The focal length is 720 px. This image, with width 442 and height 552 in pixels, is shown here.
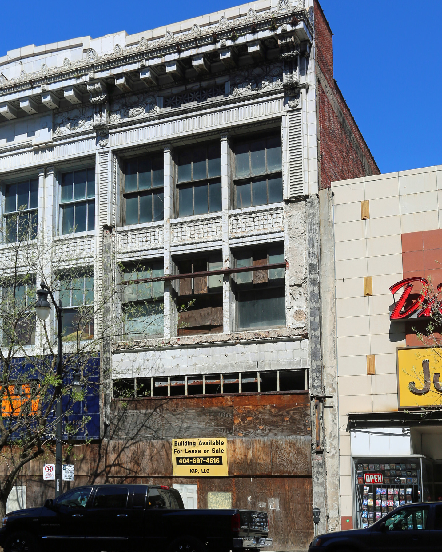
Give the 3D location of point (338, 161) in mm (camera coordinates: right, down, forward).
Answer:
(4236, -4130, 25849)

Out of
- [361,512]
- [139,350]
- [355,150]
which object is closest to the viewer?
[361,512]

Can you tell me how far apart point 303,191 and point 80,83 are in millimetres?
9704

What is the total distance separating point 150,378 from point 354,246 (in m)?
7.99

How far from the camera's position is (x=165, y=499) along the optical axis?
16845 mm

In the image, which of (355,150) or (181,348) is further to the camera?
(355,150)

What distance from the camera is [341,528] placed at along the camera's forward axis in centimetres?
2037

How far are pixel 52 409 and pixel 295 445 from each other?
344 inches

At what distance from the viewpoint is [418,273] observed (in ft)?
68.5

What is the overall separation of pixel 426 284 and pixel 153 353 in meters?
9.12

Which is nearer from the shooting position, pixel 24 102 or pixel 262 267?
pixel 262 267

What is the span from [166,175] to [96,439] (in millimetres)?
9388

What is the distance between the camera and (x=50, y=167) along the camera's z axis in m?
27.5

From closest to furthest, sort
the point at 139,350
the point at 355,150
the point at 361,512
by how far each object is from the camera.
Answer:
the point at 361,512 → the point at 139,350 → the point at 355,150

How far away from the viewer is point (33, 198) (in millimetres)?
28006

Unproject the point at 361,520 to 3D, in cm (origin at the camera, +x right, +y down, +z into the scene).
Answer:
(398, 691, 2030)

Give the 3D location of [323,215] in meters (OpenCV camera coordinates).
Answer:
(3.22, -1.91, 22.60)

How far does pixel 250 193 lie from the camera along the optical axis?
24264 millimetres

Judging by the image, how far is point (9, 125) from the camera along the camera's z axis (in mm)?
28570

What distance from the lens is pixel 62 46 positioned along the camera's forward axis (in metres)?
28.6

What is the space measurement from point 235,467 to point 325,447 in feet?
9.26

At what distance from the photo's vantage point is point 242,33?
78.4 ft
